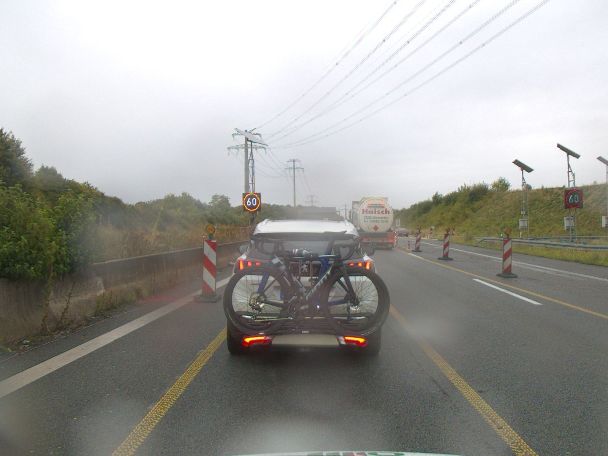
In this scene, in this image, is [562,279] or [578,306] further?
[562,279]

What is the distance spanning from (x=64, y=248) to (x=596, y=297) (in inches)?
432

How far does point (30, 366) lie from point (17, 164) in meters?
66.5

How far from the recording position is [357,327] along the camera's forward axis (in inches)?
238

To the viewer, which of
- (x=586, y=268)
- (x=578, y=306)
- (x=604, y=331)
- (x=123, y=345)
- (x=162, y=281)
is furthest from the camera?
(x=586, y=268)

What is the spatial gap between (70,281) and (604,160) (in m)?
44.1

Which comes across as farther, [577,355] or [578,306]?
[578,306]

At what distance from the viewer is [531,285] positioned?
52.9ft

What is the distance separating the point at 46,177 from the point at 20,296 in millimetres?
73368

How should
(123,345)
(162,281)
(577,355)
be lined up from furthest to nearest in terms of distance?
(162,281), (123,345), (577,355)

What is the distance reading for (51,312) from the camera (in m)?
8.80

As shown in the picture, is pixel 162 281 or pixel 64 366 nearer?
pixel 64 366

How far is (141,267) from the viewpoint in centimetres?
1312

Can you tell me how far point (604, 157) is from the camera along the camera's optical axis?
44.3 metres

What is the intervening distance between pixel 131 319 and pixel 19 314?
6.88 ft

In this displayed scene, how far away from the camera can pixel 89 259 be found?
995cm

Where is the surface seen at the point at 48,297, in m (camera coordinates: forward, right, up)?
(8.94, -3.67, -0.95)

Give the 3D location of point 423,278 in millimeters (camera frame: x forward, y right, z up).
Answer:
(18120, 3537, -1437)

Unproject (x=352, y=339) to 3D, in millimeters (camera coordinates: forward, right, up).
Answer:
(5973, 477, -1031)

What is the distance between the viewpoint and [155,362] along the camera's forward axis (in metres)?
6.89

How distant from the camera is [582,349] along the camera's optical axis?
7.69m

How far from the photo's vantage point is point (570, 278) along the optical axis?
60.6ft

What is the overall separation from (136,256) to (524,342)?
8.74 meters
